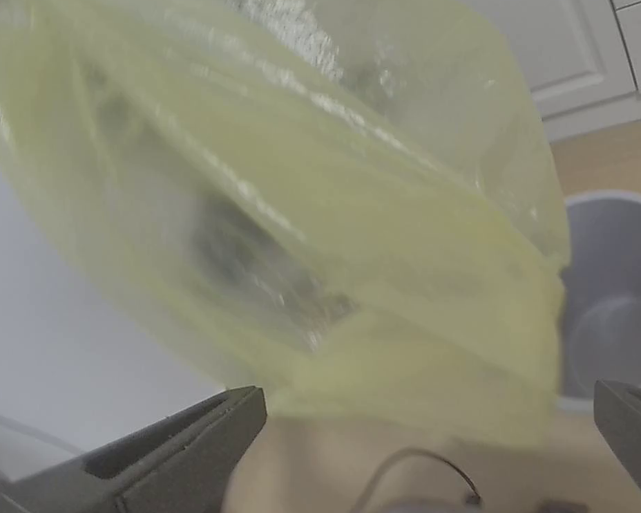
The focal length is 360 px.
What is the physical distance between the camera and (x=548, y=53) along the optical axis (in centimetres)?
47.4

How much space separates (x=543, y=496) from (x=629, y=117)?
698mm

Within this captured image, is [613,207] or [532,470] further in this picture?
[532,470]

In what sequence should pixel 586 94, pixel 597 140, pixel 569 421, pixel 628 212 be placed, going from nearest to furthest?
pixel 628 212 < pixel 569 421 < pixel 586 94 < pixel 597 140

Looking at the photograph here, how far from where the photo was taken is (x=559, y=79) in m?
0.508

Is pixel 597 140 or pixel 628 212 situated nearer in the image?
pixel 628 212

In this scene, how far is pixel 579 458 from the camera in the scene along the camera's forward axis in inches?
14.73

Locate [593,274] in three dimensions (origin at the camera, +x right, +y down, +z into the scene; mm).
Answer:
(357, 33, 387)

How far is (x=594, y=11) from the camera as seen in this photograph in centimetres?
36.8

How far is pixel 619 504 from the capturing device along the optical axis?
0.306 meters

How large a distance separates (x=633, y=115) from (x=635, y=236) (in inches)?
16.13

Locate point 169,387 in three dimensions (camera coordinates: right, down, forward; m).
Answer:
(-0.386, 0.326, 0.890)

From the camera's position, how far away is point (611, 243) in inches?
13.06

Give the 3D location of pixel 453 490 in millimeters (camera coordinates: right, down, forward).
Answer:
(188, 379, 497)

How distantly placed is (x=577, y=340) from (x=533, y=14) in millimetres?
535

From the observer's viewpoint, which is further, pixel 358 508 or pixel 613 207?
pixel 358 508

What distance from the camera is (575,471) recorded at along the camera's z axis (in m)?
0.371

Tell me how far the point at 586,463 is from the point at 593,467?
11mm

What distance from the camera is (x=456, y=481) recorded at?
1.640ft

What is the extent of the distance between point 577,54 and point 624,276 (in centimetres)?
39.5

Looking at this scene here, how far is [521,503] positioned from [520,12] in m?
0.765

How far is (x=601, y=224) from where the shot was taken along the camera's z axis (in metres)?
0.318

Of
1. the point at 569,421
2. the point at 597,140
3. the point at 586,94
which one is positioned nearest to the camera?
the point at 569,421
